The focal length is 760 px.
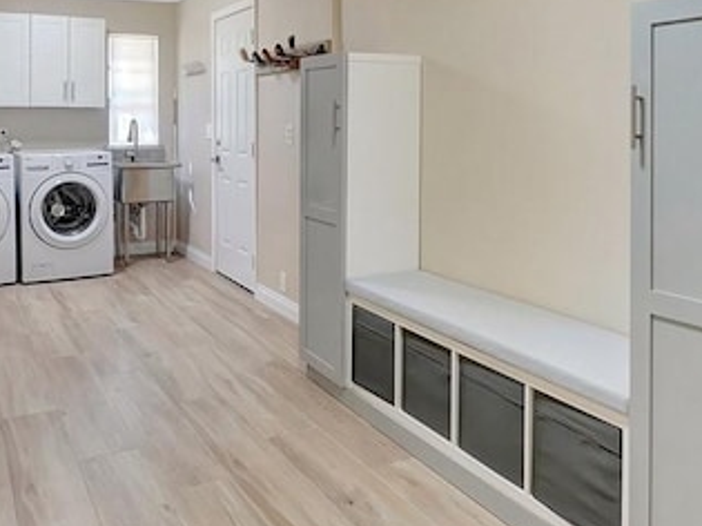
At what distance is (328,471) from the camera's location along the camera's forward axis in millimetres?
3020

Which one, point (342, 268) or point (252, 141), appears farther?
point (252, 141)

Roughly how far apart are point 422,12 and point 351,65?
1.63 ft

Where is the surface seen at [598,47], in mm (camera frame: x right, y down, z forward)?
(894, -785, 2762)

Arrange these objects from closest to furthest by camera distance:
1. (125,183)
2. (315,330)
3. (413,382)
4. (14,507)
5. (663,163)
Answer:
(663,163) < (14,507) < (413,382) < (315,330) < (125,183)

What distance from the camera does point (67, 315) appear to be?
5.19 m

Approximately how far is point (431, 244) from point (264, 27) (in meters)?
2.41

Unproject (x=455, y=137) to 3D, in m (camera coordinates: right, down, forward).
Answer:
(0.49, -0.60, 3.55)

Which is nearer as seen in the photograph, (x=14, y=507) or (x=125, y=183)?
(x=14, y=507)

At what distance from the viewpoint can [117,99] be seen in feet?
23.7

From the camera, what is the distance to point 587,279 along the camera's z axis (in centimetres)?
291

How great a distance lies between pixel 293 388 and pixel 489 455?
136 cm

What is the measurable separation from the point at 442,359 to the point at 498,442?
400 millimetres

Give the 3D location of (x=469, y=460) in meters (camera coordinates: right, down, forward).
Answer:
(0.43, 0.72, 2.86)

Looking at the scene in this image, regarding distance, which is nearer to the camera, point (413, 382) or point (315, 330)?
point (413, 382)

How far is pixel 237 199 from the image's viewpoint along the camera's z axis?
19.7ft

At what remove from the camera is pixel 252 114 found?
18.5ft

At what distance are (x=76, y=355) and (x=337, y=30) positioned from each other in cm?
245

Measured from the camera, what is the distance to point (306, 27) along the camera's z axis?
185 inches

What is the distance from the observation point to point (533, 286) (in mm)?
3174

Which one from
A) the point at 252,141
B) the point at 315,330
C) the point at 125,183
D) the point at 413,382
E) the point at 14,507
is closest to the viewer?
the point at 14,507

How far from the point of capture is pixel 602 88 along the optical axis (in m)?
2.75

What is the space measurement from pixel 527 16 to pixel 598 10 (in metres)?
0.38
